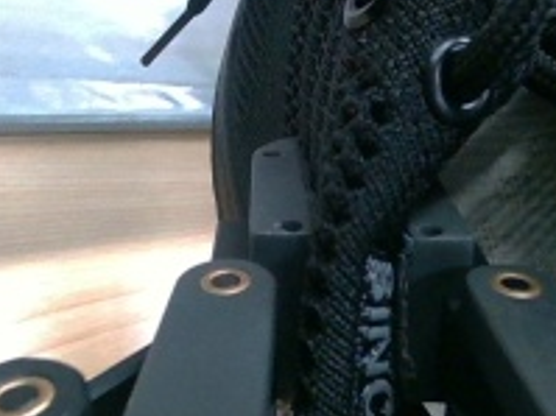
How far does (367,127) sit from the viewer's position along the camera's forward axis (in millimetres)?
86

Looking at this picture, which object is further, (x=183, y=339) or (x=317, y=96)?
(x=317, y=96)

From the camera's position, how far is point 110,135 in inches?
9.98

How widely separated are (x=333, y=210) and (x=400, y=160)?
1.2 cm

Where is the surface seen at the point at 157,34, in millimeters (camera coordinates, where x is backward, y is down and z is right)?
(-314, -90, -62)

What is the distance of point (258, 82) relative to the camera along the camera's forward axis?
14.5 centimetres

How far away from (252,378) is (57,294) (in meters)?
0.151

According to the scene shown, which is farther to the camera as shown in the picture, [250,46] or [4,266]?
[4,266]

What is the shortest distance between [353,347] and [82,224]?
15.9 cm

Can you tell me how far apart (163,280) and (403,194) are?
0.150 meters

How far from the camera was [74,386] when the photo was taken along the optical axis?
62 mm

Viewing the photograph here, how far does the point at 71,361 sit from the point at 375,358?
0.130 m

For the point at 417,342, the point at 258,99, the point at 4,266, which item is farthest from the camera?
the point at 4,266

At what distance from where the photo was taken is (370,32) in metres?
0.091

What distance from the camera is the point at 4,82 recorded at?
0.781 ft

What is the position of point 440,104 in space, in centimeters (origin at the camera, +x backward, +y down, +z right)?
(-8.4, -1.5, 2.3)

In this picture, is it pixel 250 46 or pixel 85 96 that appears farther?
pixel 85 96

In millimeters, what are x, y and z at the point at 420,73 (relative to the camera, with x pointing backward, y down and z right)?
(-85, -19, 20)

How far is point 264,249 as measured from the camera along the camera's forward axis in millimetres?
86

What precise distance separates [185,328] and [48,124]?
0.191 meters

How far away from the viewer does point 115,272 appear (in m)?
0.212

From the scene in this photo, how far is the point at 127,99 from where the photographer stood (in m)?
0.269

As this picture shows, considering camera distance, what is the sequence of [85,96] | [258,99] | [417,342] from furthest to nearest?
[85,96] > [258,99] > [417,342]
